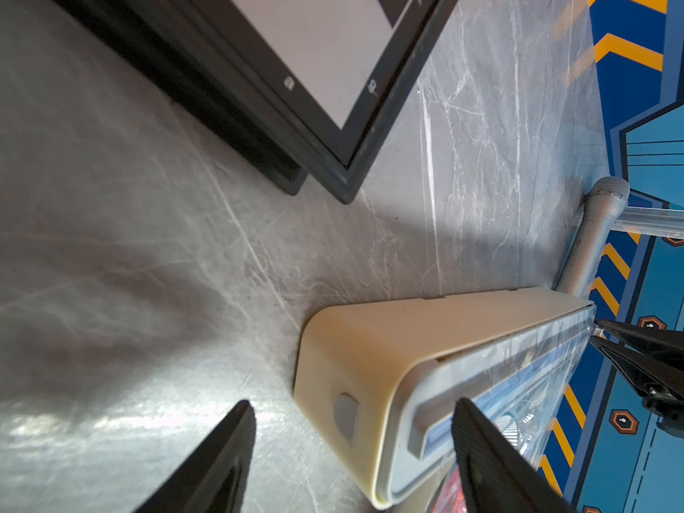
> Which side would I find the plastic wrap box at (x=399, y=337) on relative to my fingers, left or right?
right
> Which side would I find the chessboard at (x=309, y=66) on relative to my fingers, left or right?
left
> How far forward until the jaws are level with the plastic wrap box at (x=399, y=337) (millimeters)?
26 mm
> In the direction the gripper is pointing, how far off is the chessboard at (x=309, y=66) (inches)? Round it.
1 in
